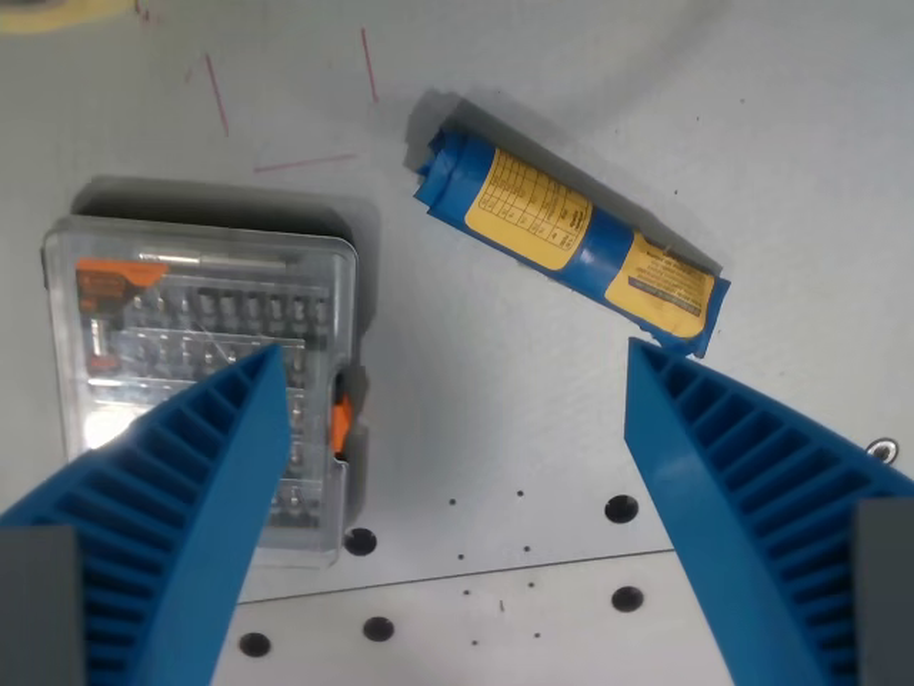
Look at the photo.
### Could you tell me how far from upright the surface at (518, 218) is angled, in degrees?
79

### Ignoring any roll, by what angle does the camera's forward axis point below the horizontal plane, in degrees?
67

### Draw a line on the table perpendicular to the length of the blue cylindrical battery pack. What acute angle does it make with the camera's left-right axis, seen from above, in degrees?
57

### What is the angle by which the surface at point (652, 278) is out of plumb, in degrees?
79

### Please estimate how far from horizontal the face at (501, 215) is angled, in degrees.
16

